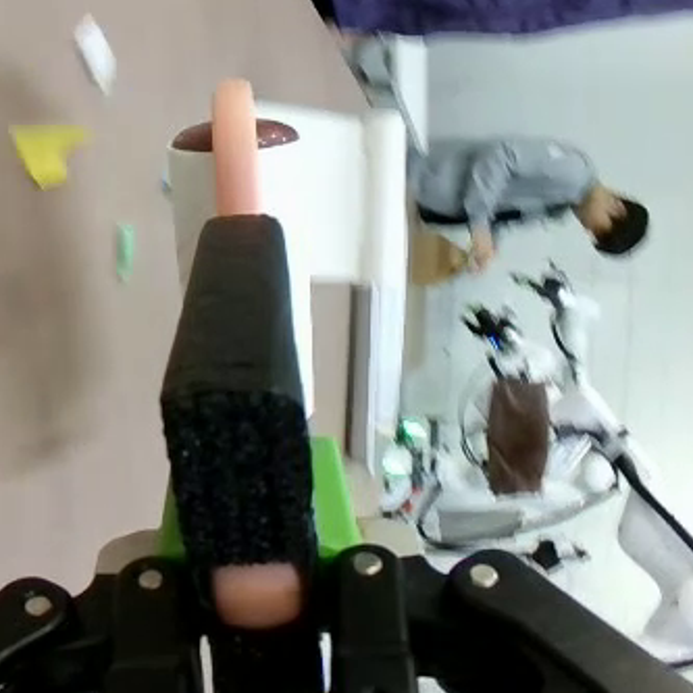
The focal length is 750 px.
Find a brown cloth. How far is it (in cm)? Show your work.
Pixel: (521, 404)
Edge pixels: (518, 379), (518, 492)
Size in the image = 492 - 379 = 113 px
Actual size ≈ 15.2 cm
Depth = focal length * actual size / size in the image = 750 * 15.2 / 113 = 100.9 cm
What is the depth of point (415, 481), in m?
2.437
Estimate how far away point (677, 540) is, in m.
1.061
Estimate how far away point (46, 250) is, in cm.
25.3
